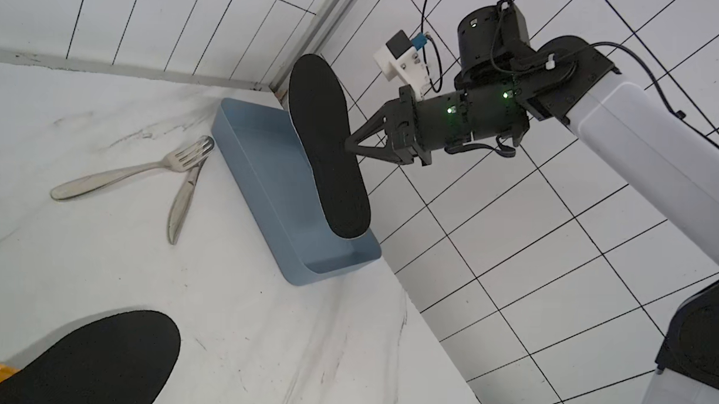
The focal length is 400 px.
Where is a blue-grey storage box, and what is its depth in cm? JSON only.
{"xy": [256, 136], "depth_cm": 61.4}
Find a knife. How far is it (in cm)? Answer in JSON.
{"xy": [181, 204], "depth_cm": 44.7}
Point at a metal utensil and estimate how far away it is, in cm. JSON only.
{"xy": [189, 155], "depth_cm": 49.2}
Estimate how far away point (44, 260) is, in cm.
32.3
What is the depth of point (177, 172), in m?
0.47
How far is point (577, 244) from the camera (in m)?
0.56
